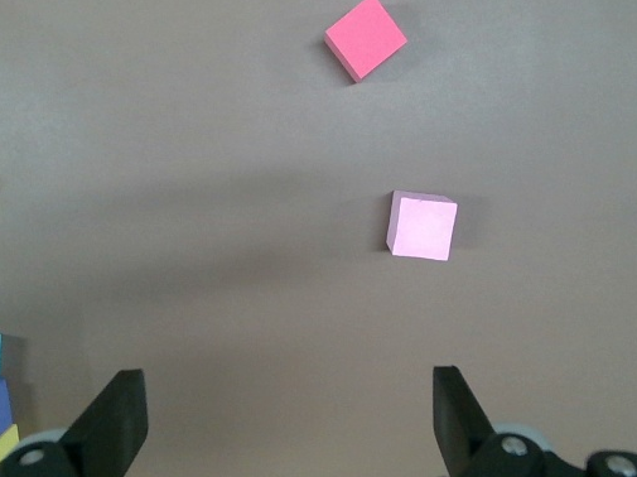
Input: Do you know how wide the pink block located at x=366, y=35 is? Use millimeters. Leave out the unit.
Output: 64
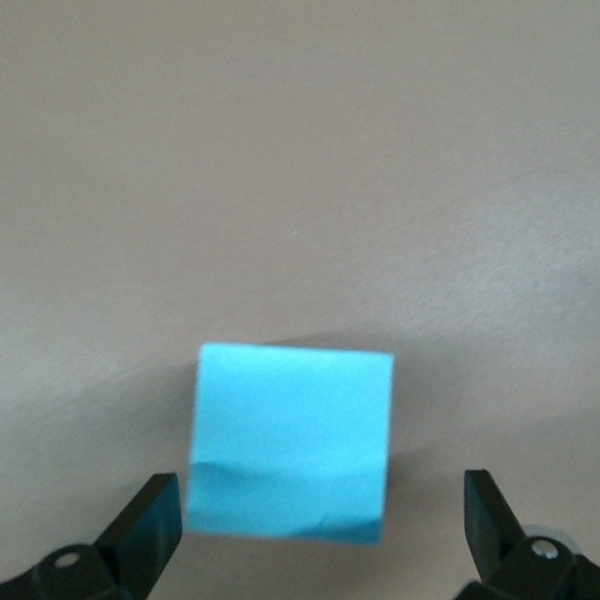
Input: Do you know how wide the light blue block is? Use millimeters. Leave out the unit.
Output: 61
